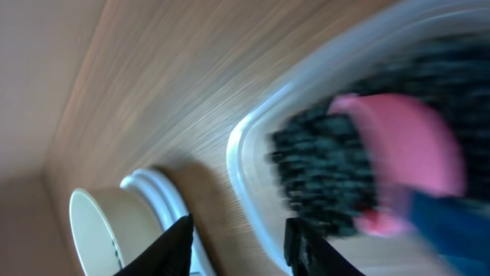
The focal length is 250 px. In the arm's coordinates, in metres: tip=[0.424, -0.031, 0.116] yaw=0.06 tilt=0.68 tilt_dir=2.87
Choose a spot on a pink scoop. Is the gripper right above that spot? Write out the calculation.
Pink scoop: at (409, 141)
Spot straight below the gripper: (321, 169)
Error right in the image ≈ 0.046 m
Error up in the image ≈ 0.027 m
Image right, in the arm's axes = (cos(yaw), sin(yaw)) = (cos(0.06), sin(0.06)) = (0.998, 0.060)
Image up, in the arm's axes = (-sin(yaw), cos(yaw)) = (-0.060, 0.998)
Move = error right · image right + error up · image up = 0.046 · (0.998, 0.060) + 0.027 · (-0.060, 0.998) = (0.044, 0.030) m
Goal = tip + move = (0.424, -0.031) + (0.044, 0.030) = (0.468, -0.001) m
Distance to move = √(0.044² + 0.030²) = 0.053 m
Lined up (within 0.02 m)? 0.053 ≥ 0.02, so no
